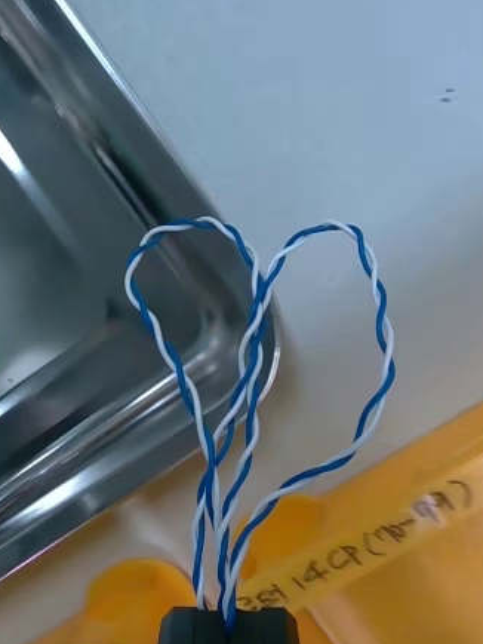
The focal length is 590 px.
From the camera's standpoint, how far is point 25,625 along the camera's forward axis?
0.856 feet

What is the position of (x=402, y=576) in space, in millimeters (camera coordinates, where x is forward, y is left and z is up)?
(244, -68, -108)

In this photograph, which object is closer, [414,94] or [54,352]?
[414,94]

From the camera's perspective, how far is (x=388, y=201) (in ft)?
0.73

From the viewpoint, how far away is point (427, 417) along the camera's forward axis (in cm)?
23.4

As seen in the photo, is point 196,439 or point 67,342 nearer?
point 196,439

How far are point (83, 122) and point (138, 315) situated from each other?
0.246ft

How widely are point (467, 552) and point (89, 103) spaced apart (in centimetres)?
23.1

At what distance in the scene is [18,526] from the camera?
23.0 cm

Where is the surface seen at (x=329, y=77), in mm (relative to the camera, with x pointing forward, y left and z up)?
(216, -32, 89)

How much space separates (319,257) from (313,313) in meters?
0.02

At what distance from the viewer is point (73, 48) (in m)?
0.21

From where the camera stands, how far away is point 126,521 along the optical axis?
0.25 meters

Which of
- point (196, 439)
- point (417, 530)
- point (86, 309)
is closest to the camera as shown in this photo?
point (417, 530)

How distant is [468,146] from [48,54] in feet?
0.51

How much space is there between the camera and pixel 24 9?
214mm

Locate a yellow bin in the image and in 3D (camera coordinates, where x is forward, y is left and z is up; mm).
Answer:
[480,638], at (245, -102, -135)

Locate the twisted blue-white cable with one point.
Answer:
(380, 334)

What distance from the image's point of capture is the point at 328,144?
0.720ft
